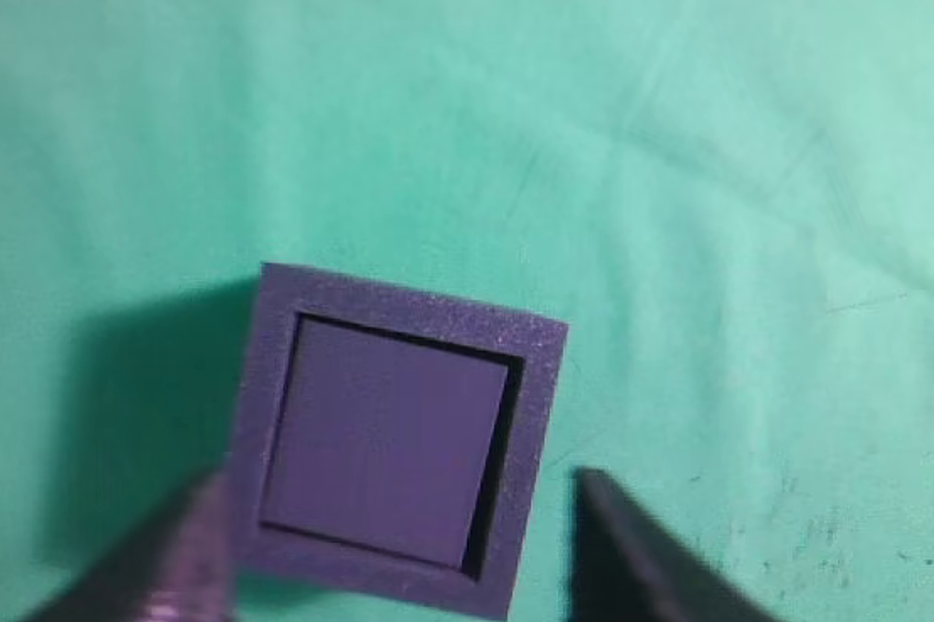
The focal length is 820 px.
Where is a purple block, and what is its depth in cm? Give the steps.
Position in the image: (391, 405)
Opposite edges: (237, 410), (535, 471)
Size in the image = sqrt((535 - 237)^2 + (471 - 410)^2) = 304 px
Physical size: about 8.3 cm
Depth = focal length * physical size / size in the image = 820 * 8.3 / 304 = 22.4 cm
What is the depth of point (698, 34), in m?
0.30
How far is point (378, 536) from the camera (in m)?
0.23
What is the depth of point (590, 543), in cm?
10.0
